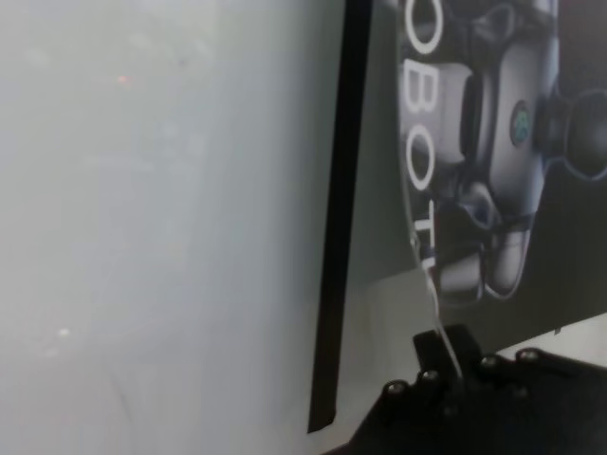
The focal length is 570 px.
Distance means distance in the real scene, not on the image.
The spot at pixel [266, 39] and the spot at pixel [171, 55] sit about 3.4 centimetres from each other.
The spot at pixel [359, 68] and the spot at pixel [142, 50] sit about 7.9 centimetres from each other.
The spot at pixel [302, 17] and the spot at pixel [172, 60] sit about 5.0 centimetres from each other.
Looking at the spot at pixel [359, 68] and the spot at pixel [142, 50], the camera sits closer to the spot at pixel [142, 50].
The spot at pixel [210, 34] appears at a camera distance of 18.6 centimetres.
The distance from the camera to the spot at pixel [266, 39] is 19.6 centimetres.
